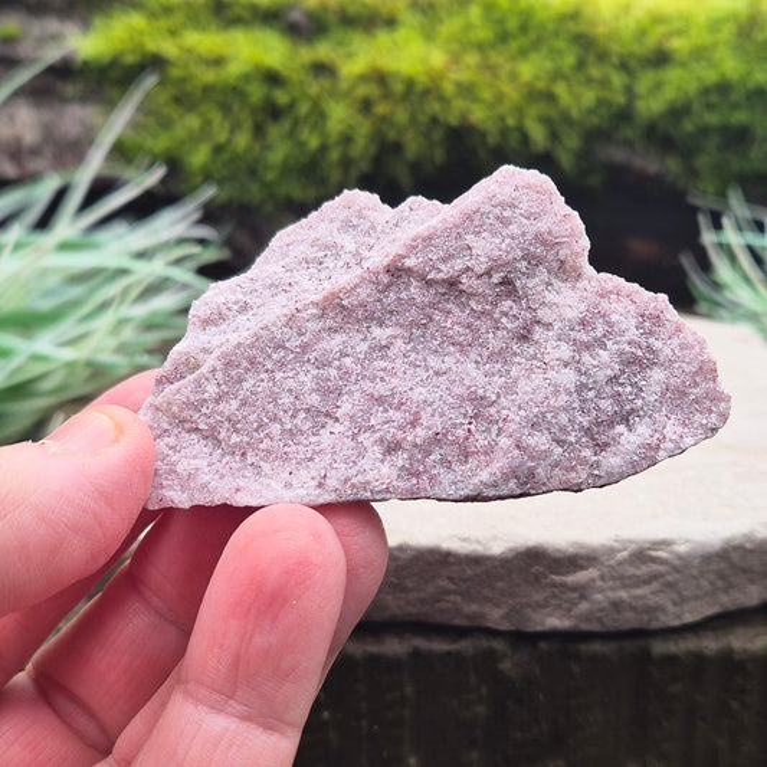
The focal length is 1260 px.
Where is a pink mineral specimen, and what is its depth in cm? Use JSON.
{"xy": [428, 360], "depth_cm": 18.3}
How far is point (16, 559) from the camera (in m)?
0.17
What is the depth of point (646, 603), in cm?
22.7
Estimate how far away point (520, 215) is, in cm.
18.3
